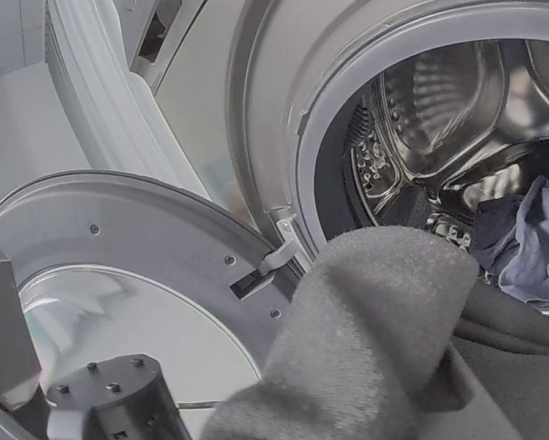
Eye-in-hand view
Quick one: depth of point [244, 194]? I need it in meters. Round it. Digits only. 0.32
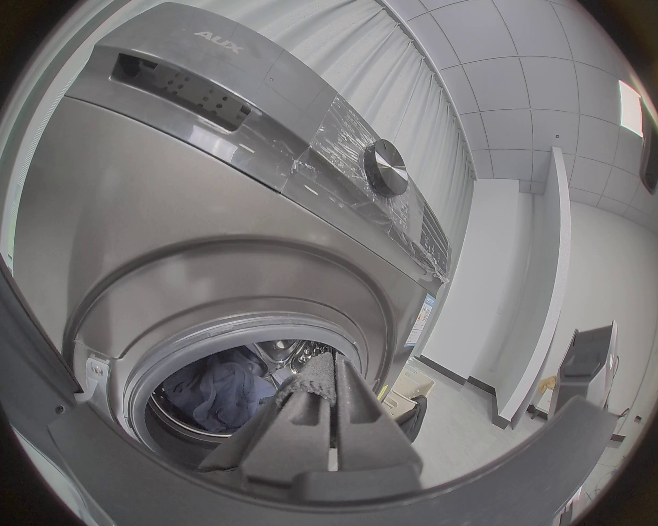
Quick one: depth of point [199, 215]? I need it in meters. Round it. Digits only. 0.09
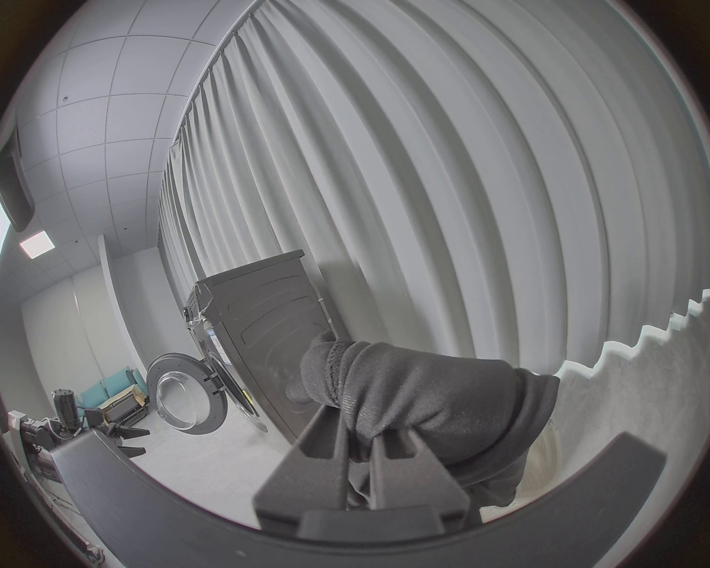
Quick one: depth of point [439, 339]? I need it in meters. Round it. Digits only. 0.73
